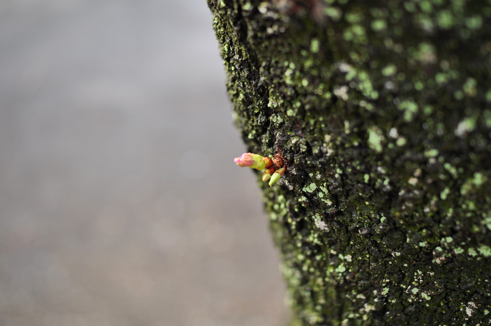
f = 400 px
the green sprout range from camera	18 centimeters
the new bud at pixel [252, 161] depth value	18 centimeters
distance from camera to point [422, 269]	18 centimeters
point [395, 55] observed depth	13 centimeters
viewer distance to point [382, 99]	14 centimeters
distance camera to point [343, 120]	15 centimeters
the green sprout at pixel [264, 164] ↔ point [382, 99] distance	6 centimeters
